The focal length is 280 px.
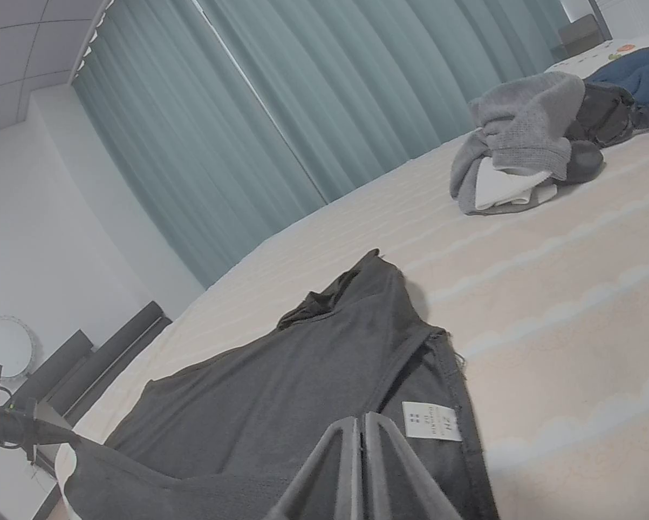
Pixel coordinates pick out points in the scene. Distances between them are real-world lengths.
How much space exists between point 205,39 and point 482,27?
5.340 feet

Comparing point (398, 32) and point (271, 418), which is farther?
point (398, 32)

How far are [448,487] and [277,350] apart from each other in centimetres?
25.9

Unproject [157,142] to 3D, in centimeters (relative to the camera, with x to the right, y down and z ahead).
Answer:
(-132.5, -92.0, 196.4)

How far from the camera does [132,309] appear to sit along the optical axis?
2.18 metres

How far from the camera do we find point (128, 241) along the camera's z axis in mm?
2227

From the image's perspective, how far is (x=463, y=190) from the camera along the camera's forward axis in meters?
0.36

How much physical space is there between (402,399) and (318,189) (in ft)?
5.51

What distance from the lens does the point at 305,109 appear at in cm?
153.7

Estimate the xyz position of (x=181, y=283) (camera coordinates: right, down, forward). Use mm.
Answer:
(-1343, 210, 2488)

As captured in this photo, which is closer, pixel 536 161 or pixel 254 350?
pixel 536 161

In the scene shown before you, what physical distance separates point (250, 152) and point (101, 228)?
1541mm

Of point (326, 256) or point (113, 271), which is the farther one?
point (113, 271)

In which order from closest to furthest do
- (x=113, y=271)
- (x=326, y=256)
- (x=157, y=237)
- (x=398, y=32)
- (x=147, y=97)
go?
(x=326, y=256) < (x=398, y=32) < (x=147, y=97) < (x=113, y=271) < (x=157, y=237)

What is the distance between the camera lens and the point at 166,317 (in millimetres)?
2279

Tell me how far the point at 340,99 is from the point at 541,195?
1451 mm

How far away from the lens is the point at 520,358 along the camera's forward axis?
0.14m

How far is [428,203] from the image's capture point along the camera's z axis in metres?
0.49

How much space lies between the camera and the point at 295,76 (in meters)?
1.45

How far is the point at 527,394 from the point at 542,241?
0.506 feet

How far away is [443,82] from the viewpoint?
4.030ft

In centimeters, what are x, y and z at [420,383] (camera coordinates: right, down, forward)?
(6.2, 8.1, 16.7)

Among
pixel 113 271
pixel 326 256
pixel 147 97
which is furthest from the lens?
pixel 113 271
